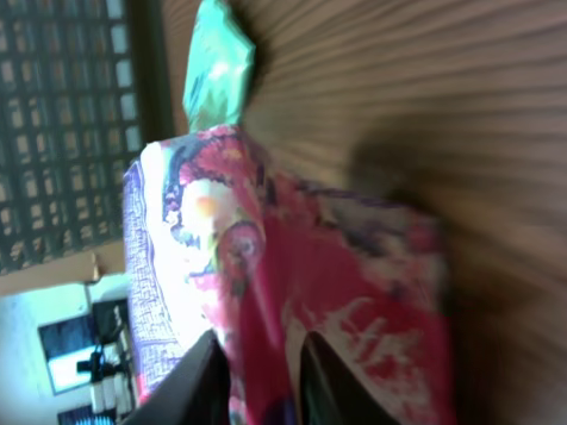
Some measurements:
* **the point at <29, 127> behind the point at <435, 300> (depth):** 24.0cm
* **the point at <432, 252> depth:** 13.8cm
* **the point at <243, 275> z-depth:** 8.6cm
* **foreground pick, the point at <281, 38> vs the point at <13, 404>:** the point at <281, 38>
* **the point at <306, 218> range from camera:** 11.3cm
